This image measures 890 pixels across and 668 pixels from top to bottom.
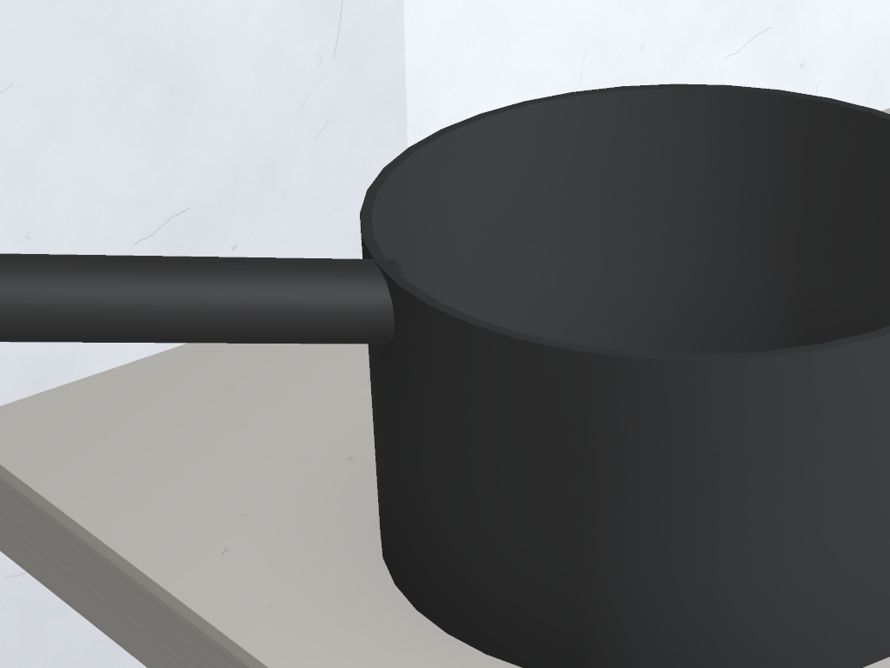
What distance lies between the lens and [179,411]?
1004 mm

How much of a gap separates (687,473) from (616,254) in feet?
0.539

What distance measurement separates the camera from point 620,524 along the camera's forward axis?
0.844 m

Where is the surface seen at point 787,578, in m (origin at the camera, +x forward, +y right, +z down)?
(0.851, 0.084, 0.060)

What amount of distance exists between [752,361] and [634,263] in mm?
173

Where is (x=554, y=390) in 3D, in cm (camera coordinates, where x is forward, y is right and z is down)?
(83.2, 2.6, 1.4)

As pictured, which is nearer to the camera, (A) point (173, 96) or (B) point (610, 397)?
(B) point (610, 397)

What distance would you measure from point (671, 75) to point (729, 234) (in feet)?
1.959

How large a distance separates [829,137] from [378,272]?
0.159 metres

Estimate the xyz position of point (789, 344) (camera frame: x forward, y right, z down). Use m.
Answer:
(0.992, 0.099, 0.003)

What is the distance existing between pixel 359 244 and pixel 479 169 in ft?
1.785

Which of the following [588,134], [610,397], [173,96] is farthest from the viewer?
[173,96]

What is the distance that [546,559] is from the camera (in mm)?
857

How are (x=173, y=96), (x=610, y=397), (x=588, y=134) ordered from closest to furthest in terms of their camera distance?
1. (x=610, y=397)
2. (x=588, y=134)
3. (x=173, y=96)

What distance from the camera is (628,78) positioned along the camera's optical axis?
1.559 meters

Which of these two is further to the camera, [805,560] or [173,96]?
[173,96]

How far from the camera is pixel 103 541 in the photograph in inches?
36.92

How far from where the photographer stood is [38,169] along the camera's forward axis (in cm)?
138.2

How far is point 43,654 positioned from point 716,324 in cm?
55.5

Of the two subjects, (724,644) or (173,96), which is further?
(173,96)

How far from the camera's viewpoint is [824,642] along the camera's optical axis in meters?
0.863

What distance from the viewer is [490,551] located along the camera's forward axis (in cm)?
86.6

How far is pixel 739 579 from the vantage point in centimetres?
84.8
